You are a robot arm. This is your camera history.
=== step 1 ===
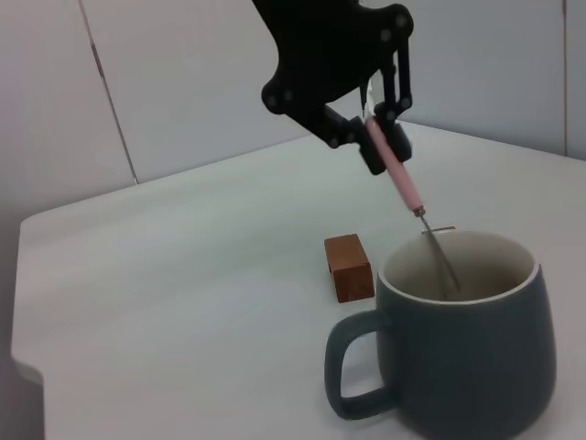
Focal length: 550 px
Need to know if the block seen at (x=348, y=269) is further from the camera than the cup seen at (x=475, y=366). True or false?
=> true
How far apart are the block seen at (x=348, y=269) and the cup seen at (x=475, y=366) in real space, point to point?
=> 6.4 inches
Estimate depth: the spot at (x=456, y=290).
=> 12.6 inches
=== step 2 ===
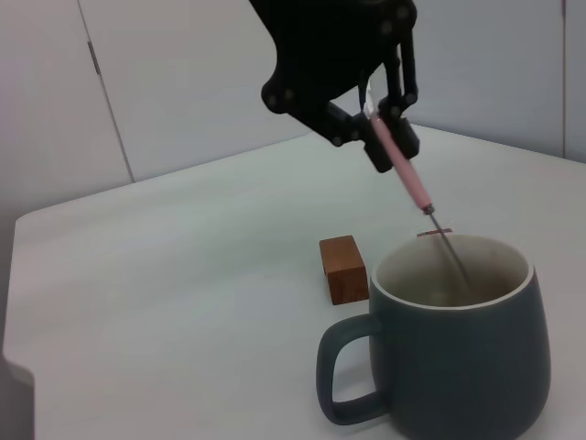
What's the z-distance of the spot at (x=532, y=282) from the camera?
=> 10.5 inches
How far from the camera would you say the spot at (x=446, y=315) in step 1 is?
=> 10.4 inches
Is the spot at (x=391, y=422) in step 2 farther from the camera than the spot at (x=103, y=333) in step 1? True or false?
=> false
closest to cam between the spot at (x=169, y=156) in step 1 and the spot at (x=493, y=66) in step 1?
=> the spot at (x=493, y=66) in step 1
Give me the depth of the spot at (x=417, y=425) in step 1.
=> 11.8 inches
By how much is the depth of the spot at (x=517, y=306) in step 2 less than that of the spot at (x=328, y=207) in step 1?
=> 14.2 inches
